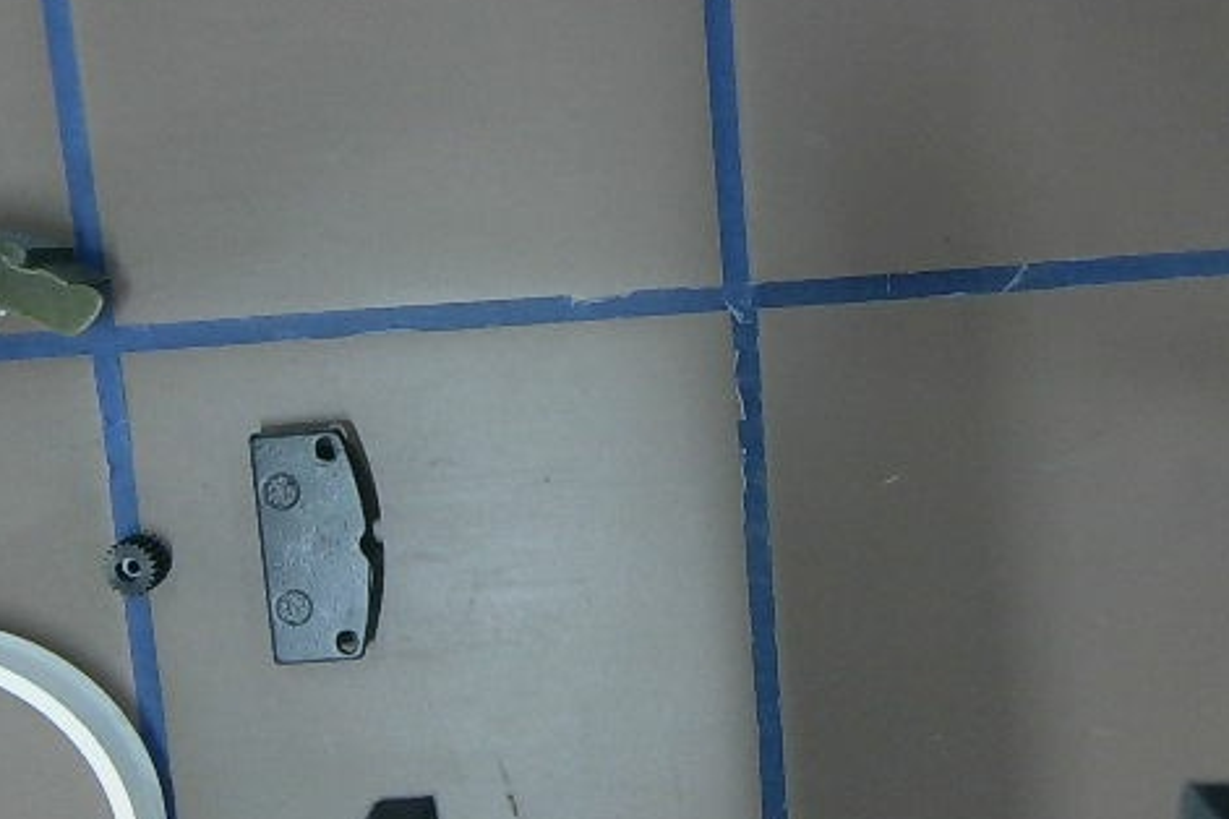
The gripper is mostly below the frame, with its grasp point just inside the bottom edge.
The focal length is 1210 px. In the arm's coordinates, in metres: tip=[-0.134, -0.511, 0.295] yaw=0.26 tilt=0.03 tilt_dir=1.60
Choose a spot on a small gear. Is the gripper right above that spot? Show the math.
Small gear: pixel (139, 562)
Where the gripper would land: (739, 468)
Error right in the picture ≈ -0.227 m
Error up in the picture ≈ -0.031 m
Picture right, in the arm's axes = (cos(yaw), sin(yaw)) = (cos(0.26), sin(0.26)) = (0.966, 0.257)
Picture up, in the arm's axes = (-sin(yaw), cos(yaw)) = (-0.257, 0.966)
Move = error right * picture right + error up * picture up = -0.227 * (0.966, 0.257) + (-0.031) * (-0.257, 0.966) = (-0.211, -0.088) m
Target = tip + move = (-0.134, -0.511) + (-0.211, -0.088) = (-0.345, -0.599) m
Length of the move = sqrt((-0.211)^2 + (-0.088)^2) = 0.229 m
Lined up (within 0.02 m)? 0.229 >= 0.02, so no
